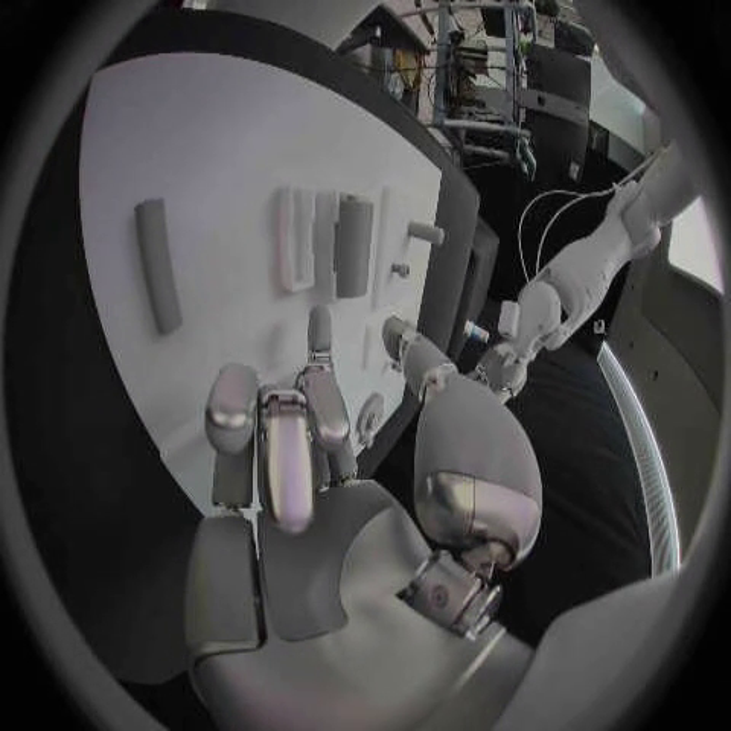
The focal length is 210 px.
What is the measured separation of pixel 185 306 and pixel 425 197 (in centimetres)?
28.6

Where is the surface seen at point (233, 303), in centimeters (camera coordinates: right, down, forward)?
(-7.7, -3.0, 10.8)

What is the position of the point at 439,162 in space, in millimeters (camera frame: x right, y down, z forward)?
(121, -248, 240)

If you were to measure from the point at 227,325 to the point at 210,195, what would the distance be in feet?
0.202

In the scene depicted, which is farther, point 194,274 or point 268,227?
point 268,227

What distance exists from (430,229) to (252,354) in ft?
0.669

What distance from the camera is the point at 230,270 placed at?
0.327ft

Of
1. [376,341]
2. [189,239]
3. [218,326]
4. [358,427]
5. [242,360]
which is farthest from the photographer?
[358,427]

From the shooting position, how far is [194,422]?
0.350 ft

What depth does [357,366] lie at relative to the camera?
0.247 meters

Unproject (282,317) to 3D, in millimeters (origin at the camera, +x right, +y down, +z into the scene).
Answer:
(-57, -28, 141)

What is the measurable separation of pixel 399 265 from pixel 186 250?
197 millimetres

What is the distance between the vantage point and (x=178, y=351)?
88mm

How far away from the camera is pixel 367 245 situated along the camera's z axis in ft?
0.457

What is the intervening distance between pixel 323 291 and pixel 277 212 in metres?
0.065

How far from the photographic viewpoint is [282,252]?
12.1cm

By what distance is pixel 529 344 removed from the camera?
0.271 m

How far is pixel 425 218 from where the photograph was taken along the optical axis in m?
0.252

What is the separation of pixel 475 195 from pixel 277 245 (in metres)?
0.609

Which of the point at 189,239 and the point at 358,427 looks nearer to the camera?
the point at 189,239

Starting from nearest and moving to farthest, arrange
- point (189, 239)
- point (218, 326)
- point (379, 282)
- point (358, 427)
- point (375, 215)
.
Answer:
point (189, 239) → point (218, 326) → point (375, 215) → point (379, 282) → point (358, 427)

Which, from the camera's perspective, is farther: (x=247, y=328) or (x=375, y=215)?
(x=375, y=215)

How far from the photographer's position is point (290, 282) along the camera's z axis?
0.125 metres
